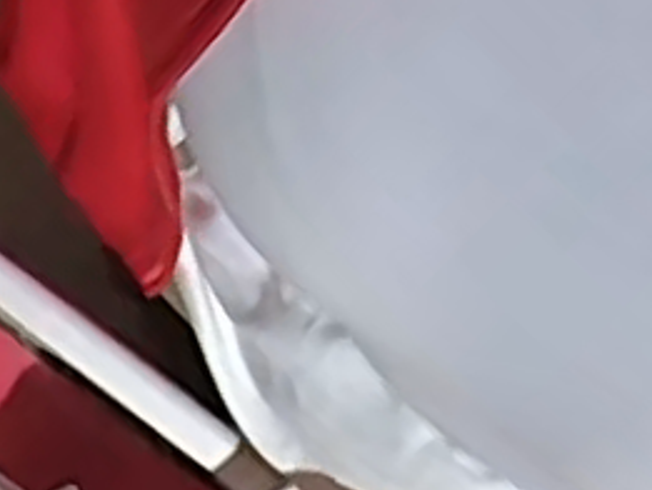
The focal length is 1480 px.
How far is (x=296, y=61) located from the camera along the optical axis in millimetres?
256

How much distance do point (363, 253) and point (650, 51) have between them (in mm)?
61

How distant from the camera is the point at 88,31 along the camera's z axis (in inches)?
17.18

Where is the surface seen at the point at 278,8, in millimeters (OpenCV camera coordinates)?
(-8, -39, 252)

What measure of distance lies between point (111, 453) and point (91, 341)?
0.155 ft

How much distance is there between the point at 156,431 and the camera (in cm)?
60.3

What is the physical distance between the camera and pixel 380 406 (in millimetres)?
460

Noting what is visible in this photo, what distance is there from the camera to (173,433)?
596 millimetres

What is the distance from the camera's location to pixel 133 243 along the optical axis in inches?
22.22

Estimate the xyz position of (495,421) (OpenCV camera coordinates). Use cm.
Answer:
(3.0, 3.2, 27.0)

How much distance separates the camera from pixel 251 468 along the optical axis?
0.590m

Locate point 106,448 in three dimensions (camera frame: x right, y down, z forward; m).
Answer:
(-0.090, 0.084, 0.601)

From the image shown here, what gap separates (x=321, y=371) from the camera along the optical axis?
46.9cm

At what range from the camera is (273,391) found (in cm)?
51.2
